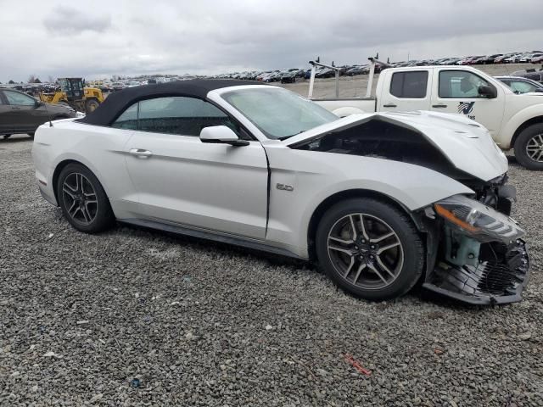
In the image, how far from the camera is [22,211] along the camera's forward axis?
5.28 m

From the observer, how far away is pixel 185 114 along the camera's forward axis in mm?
3660

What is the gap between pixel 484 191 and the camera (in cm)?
305

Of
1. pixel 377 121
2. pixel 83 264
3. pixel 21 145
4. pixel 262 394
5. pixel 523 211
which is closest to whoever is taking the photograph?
pixel 262 394

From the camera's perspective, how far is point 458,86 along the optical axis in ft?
24.8

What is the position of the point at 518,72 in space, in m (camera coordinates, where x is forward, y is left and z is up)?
(18.95, -10.80, 5.73)

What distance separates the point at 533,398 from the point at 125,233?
3.61 meters

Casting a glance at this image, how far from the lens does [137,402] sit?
2098 millimetres

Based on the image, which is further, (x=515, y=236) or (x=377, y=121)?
(x=377, y=121)

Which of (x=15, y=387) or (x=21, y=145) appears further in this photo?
(x=21, y=145)

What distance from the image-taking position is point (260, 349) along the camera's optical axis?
2463mm

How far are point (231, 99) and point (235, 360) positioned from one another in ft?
6.77

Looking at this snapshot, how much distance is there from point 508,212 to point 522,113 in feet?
15.8

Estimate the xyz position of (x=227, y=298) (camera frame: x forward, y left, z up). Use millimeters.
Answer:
(3023, 304, -665)

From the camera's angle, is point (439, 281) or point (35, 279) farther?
point (35, 279)

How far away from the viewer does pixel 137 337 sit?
8.54 ft

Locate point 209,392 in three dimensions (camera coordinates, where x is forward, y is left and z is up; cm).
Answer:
(215, 31, -94)

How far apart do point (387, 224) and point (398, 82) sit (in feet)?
19.5

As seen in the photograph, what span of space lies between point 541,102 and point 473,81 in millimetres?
1102

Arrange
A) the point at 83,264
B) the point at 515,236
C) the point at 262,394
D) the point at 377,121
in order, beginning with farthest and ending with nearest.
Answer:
1. the point at 83,264
2. the point at 377,121
3. the point at 515,236
4. the point at 262,394

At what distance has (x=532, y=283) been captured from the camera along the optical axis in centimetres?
311

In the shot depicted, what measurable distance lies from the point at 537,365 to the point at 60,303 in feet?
9.69

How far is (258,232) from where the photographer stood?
3.30 metres
